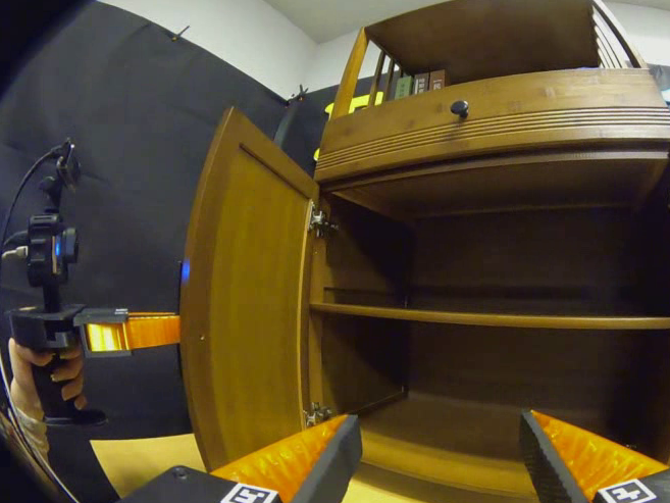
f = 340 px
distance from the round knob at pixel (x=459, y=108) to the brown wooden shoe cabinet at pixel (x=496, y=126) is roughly 5.8cm
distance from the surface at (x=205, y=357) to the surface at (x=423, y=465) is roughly 35.6cm
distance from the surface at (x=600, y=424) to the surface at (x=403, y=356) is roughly 47.6cm
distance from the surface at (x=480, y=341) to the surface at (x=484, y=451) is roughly 29.1cm
